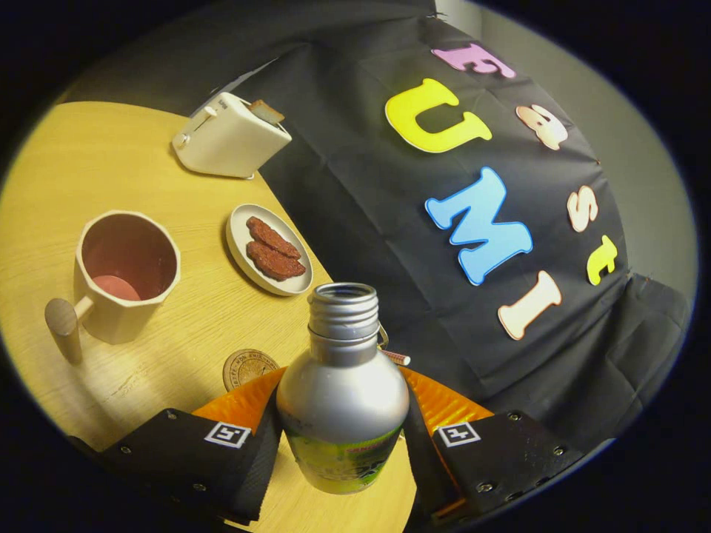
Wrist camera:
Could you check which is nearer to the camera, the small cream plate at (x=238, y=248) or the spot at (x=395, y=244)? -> small cream plate at (x=238, y=248)
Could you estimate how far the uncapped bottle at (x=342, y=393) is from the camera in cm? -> 8.5
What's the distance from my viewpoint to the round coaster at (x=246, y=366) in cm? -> 22.5
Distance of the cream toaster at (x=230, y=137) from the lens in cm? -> 32.1
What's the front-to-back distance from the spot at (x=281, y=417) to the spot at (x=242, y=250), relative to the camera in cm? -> 25.8
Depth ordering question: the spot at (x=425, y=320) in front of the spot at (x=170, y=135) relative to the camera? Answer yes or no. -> no
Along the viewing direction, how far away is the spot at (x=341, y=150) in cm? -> 63.6
